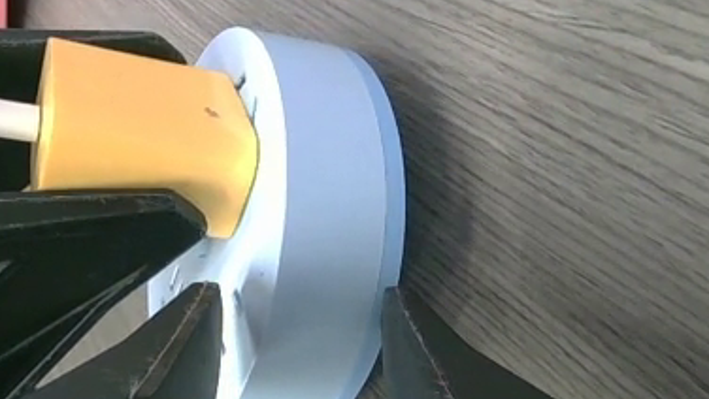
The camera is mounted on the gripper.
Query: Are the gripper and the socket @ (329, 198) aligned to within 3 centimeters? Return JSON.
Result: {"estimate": true}
